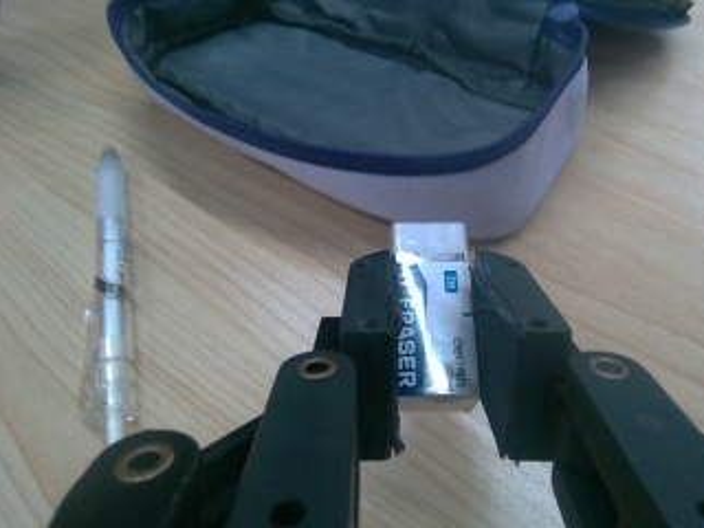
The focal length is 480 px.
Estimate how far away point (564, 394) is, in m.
0.068
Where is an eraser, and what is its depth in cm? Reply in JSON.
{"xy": [430, 320], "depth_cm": 8.9}
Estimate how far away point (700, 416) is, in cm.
13.2
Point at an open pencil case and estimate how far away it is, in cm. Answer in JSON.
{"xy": [500, 181], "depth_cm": 15.2}
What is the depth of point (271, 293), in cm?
17.0
